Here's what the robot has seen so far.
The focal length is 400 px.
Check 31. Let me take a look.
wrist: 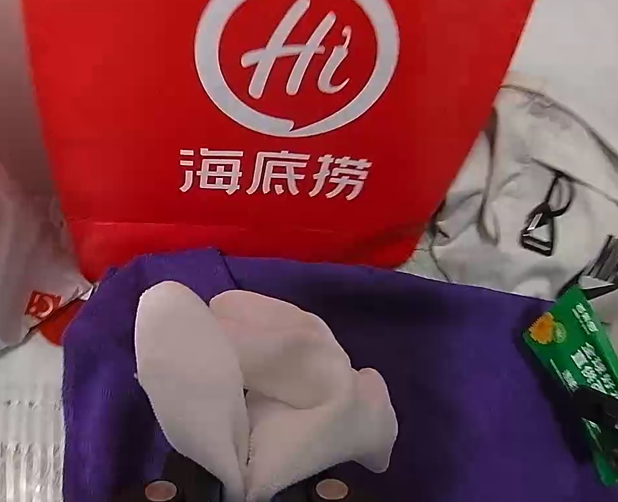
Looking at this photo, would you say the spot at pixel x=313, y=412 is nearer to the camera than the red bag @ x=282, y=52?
yes
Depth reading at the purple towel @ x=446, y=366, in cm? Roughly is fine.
25
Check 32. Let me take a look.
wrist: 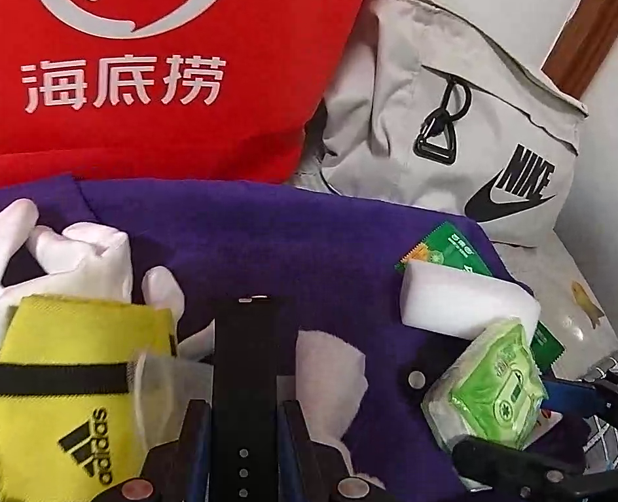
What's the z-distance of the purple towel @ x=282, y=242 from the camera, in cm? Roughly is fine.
24
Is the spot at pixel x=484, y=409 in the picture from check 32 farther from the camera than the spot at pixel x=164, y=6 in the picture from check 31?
yes
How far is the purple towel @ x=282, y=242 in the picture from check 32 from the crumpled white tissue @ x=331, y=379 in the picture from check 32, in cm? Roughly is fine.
10
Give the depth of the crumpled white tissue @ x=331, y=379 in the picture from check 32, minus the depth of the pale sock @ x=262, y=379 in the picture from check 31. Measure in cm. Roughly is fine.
7
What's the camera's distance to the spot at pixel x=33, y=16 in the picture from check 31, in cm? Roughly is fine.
11
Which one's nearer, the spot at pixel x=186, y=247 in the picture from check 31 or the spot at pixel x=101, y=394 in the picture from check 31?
spot at pixel x=101, y=394 in the picture from check 31
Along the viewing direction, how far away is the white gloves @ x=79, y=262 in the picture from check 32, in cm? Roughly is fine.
13
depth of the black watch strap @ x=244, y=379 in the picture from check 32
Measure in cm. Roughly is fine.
12
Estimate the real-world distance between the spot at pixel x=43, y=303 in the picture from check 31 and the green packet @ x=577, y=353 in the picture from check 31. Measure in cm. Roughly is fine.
33
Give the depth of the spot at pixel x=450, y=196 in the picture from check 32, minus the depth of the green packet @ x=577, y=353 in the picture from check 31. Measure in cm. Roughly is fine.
9
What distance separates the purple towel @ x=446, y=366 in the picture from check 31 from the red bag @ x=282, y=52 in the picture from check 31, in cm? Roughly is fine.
21
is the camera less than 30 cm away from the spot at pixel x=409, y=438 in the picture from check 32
yes
